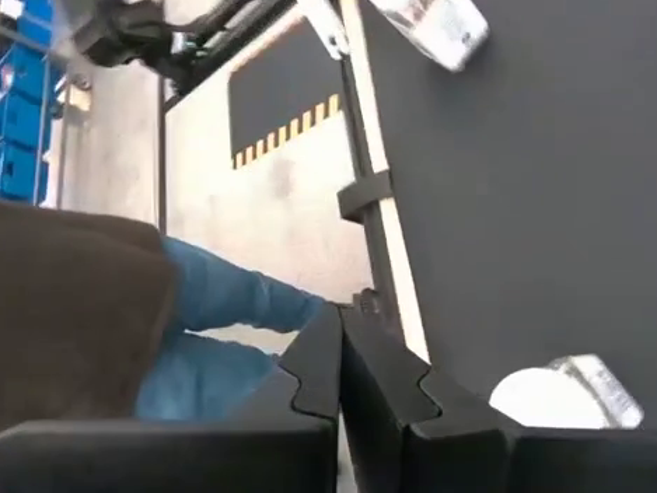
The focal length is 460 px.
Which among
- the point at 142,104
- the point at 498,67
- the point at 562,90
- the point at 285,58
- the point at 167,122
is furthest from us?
the point at 142,104

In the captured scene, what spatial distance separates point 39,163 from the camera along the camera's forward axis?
109.75 inches

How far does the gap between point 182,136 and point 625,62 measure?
221.7cm

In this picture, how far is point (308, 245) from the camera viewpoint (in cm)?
158.5

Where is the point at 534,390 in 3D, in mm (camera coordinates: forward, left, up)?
(209, -92, -64)

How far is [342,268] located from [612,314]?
119.8cm

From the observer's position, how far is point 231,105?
6.669 ft

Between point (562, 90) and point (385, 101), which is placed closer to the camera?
point (562, 90)

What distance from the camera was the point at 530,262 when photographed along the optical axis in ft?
1.049

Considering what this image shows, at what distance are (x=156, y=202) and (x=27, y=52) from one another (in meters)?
1.568

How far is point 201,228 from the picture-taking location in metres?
2.037

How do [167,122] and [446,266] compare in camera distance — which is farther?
[167,122]

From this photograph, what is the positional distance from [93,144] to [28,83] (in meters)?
0.531

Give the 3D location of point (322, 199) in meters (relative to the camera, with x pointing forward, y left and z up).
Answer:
(1.581, 0.023, 0.163)

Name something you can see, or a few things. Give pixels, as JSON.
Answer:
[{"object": "white-lidded clear jar", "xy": [563, 392]}]

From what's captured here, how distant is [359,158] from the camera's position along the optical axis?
1.406 feet

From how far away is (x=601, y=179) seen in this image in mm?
300

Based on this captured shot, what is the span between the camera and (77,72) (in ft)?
10.310
